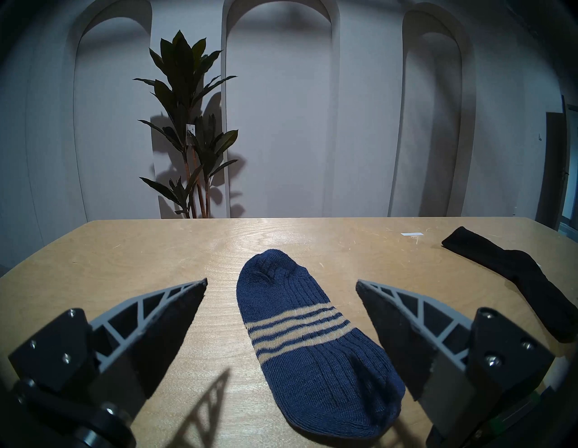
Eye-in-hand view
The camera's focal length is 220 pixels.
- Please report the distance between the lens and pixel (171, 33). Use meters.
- It's about 1.205 m away.
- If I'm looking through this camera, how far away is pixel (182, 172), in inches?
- Estimated at 59.1 in.
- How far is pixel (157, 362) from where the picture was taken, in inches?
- 2.6 in or so.
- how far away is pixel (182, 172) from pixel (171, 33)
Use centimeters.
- Approximately 94.9 cm.
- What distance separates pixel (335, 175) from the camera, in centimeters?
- I'd estimate 163.1 cm.
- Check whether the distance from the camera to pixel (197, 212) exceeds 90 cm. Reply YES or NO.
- YES
